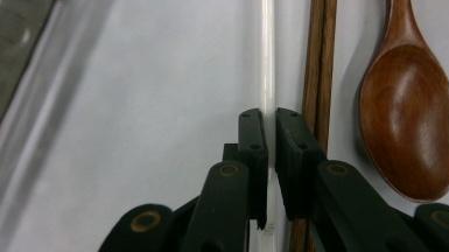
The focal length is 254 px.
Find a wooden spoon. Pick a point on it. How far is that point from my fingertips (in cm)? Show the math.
Where the fingertips would meet: at (268, 128), depth: about 11.4 cm
Wooden spoon: at (412, 130), depth: about 11.3 cm
Ahead = object depth - fingertip depth = 11.3 - 11.4 = -0.1 cm
Right of the fingertips: about 6.4 cm
Down from the fingertips: about 0.0 cm
Straight-line distance = sqrt(ahead^2 + right^2 + down^2) = sqrt((-0.1)^2 + 6.4^2 + 0.0^2) = 6.4 cm
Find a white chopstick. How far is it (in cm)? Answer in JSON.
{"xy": [266, 60], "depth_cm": 11.6}
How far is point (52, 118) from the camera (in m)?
0.12
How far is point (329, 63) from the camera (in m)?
0.11
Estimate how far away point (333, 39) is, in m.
0.11
